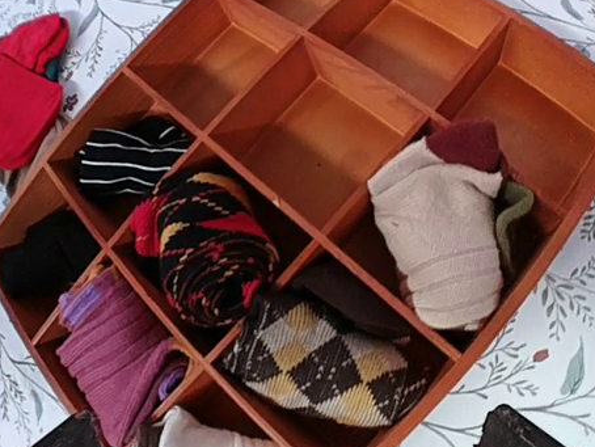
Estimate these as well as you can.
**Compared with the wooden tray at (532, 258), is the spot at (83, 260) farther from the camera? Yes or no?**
yes

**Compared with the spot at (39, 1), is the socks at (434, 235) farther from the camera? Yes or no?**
no

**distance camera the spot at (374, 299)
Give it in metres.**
0.202

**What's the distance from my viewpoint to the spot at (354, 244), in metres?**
0.240

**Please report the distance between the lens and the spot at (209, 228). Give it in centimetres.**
20.6

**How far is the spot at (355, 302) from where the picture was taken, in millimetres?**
201

